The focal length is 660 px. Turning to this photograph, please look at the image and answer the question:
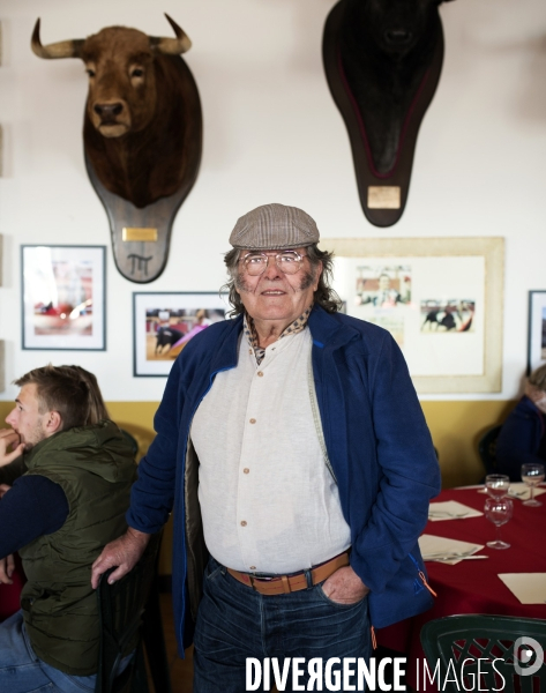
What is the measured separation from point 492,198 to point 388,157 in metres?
0.62

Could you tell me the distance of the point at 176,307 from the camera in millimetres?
3693

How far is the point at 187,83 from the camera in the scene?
3.57 m

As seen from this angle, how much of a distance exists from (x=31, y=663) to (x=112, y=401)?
1979mm

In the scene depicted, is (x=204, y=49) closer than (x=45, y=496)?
No

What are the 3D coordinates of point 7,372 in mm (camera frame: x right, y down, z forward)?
(-1499, 147, 3721)

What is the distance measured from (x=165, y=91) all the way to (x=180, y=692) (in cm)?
285

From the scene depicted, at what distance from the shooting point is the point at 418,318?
146 inches

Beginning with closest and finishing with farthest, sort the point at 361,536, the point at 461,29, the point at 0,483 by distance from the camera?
the point at 361,536
the point at 0,483
the point at 461,29

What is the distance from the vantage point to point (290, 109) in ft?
11.9

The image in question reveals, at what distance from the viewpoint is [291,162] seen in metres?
3.64

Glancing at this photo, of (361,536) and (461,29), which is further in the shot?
(461,29)

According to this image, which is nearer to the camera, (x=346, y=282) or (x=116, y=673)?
(x=116, y=673)

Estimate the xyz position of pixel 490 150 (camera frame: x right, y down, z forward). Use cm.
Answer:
(120, -108, 364)

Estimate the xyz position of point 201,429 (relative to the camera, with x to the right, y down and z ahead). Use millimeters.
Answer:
(-180, 207, 1655)

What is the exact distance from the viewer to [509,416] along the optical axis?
3461 millimetres

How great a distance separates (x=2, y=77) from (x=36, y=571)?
2.87 metres

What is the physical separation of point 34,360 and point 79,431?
1939 millimetres

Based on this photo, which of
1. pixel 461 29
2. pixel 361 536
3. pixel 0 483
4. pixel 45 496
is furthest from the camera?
pixel 461 29

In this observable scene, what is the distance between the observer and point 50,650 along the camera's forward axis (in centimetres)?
182

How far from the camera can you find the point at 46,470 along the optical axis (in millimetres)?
1836

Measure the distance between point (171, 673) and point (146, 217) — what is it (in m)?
2.29

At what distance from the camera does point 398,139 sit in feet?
11.8
